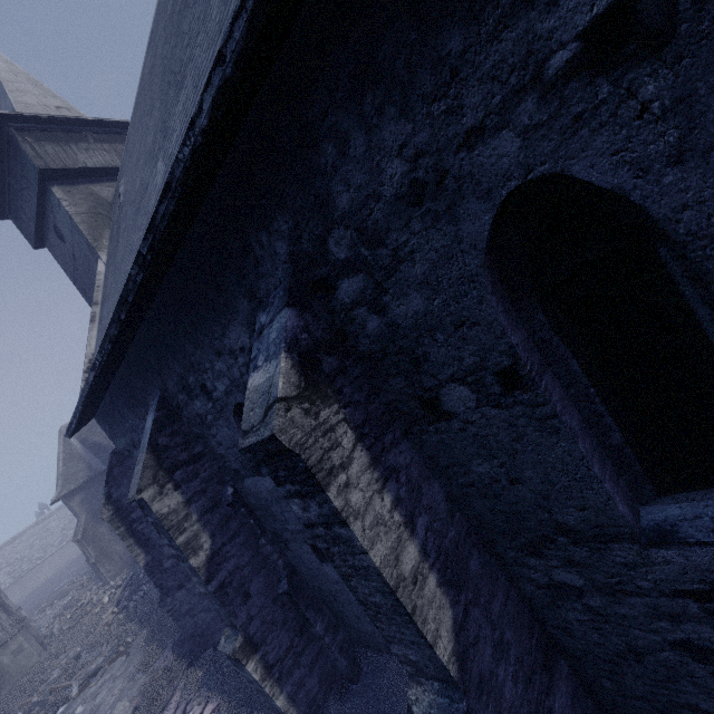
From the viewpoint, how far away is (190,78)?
12.5 ft

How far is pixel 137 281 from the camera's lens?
400cm

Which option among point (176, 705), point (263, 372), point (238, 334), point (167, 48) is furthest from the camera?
point (176, 705)

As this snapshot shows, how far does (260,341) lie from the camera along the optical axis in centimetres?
348

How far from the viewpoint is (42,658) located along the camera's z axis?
18.4m

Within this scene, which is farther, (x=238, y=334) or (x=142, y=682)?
(x=142, y=682)

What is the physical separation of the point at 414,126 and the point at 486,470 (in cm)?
276

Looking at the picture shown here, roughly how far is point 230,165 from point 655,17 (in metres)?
2.95

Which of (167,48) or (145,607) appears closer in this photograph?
(167,48)

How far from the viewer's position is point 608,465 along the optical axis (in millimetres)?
2863

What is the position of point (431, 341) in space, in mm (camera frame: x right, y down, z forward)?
(604, -123, 2906)

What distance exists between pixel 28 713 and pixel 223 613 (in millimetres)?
15493

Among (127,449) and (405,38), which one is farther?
(127,449)

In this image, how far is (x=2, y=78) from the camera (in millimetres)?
11633

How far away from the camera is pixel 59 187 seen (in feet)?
34.8

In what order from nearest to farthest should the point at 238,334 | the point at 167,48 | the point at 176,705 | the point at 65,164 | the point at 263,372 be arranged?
the point at 263,372 → the point at 238,334 → the point at 167,48 → the point at 176,705 → the point at 65,164

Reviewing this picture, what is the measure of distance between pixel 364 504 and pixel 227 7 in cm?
425

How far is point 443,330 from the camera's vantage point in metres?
2.80

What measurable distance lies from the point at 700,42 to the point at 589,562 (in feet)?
11.4

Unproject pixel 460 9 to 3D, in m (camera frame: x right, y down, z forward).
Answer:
(0.55, -1.85, 1.90)

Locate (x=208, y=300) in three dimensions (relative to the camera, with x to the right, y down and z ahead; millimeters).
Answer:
(-1801, -681, 4316)

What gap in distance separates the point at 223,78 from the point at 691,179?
108 inches

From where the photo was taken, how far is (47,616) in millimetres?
29844
